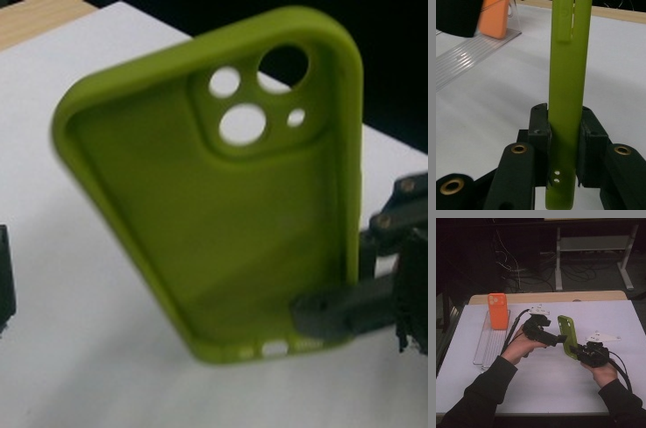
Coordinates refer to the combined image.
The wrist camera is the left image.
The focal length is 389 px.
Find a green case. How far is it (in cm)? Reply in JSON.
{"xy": [236, 195], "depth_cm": 12.6}
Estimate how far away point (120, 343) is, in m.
0.22
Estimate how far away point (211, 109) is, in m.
0.10
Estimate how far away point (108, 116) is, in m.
0.10
